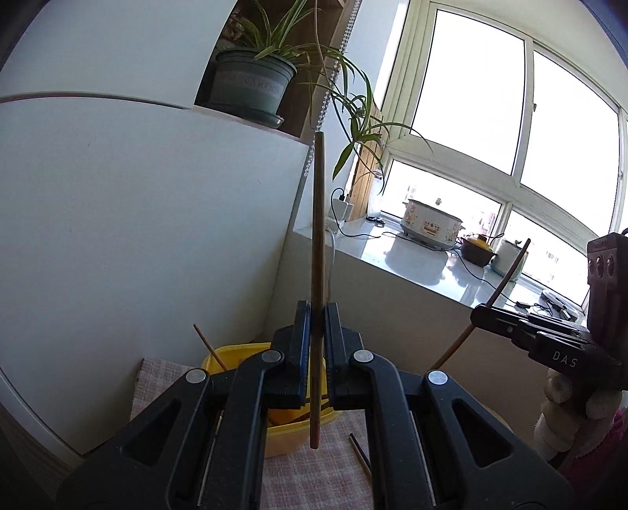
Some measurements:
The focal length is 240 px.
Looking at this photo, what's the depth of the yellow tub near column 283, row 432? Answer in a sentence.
The yellow tub near column 283, row 432 is at a depth of 6.7 inches.
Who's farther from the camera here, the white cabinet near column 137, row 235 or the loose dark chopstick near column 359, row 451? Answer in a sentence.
Comparing the loose dark chopstick near column 359, row 451 and the white cabinet near column 137, row 235, the more distant object is the loose dark chopstick.
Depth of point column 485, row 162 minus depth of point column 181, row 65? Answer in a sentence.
Along the viewing axis, point column 485, row 162 lies beyond point column 181, row 65 by 29.6 inches.
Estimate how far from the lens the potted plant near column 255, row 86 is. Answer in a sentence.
The z-distance from the camera to the potted plant near column 255, row 86 is 12.2 inches.
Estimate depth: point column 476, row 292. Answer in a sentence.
Looking through the camera, point column 476, row 292 is about 20.9 inches away.
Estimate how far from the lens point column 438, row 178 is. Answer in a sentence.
From where the picture was taken, point column 438, row 178 is about 42.4 inches away.
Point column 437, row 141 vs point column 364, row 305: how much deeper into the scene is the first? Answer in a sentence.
The offset in depth of point column 437, row 141 relative to point column 364, row 305 is 19.5 inches.
